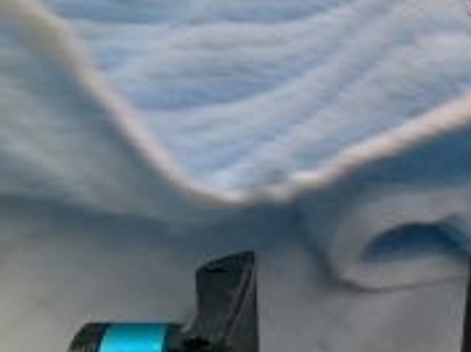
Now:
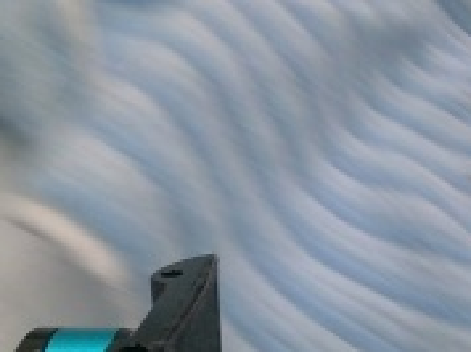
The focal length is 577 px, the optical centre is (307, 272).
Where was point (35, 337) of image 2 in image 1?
on the gripper
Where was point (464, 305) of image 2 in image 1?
out of view
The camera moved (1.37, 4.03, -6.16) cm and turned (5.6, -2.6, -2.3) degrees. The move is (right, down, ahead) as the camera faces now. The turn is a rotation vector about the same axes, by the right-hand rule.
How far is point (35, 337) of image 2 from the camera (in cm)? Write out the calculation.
Match in image 1: it moves with the camera, so can't triangulate
Depth by eye ≈ 7.9 cm
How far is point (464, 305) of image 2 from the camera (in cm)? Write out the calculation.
Match in image 1: out of view, so can't triangulate
Depth by eye ≈ 17.3 cm
